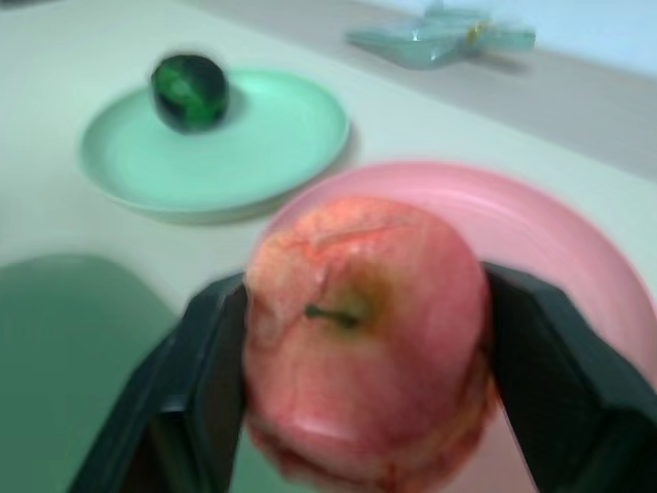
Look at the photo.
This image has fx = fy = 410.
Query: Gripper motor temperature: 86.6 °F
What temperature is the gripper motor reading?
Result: The gripper motor is reading 86.6 °F.
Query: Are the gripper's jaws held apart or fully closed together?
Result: Held apart, partly open
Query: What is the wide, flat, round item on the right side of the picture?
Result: A pink plate
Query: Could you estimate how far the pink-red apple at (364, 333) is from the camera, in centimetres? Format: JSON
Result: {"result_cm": 7.8}
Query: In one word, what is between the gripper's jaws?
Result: Apple
